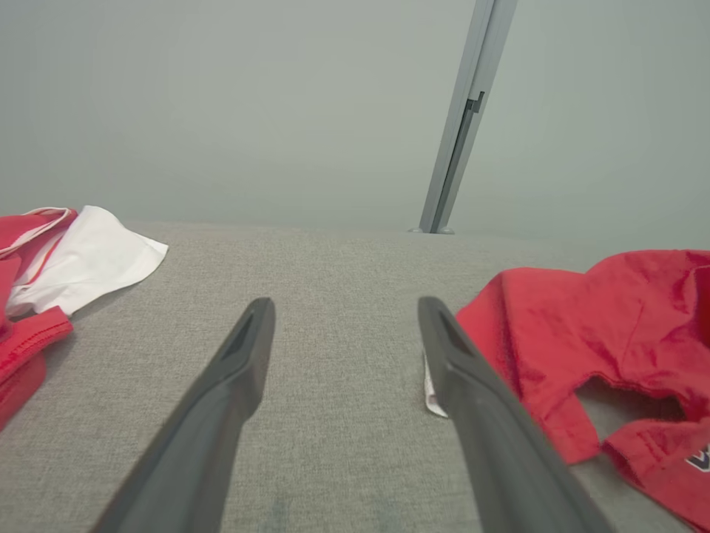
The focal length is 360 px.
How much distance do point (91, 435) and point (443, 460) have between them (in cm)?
17.5

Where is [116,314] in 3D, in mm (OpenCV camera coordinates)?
(-162, 33, 243)

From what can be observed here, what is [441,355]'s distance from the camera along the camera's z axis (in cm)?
8.4

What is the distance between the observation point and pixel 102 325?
0.764ft

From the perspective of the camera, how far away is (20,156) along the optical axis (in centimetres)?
57.7

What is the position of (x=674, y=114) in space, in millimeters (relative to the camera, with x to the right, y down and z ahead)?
(637, -304, 713)

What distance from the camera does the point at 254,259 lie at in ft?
1.088

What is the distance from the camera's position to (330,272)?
0.322 metres

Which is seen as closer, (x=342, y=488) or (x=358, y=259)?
(x=342, y=488)

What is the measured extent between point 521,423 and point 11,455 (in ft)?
0.719

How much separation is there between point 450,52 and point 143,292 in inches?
23.02

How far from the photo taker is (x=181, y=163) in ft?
2.060

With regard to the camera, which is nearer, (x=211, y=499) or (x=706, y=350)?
(x=211, y=499)

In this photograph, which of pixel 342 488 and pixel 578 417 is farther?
pixel 578 417

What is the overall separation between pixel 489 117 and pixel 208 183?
522 millimetres

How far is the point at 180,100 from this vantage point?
57.7 centimetres

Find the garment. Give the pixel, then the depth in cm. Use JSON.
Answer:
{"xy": [627, 355], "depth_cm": 21.8}

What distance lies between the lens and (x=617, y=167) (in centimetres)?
76.1
